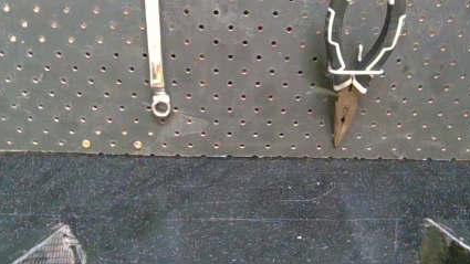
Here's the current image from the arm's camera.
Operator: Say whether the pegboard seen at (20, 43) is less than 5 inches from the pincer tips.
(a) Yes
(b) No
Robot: (b)
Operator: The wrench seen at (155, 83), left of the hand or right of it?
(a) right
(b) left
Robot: (b)
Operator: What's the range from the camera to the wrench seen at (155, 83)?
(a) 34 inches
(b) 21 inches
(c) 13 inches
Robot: (c)
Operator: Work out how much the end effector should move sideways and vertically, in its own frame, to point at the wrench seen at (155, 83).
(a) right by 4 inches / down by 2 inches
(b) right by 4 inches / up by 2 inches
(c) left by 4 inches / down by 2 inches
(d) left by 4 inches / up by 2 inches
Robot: (c)
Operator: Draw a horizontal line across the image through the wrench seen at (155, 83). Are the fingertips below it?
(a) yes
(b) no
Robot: (a)
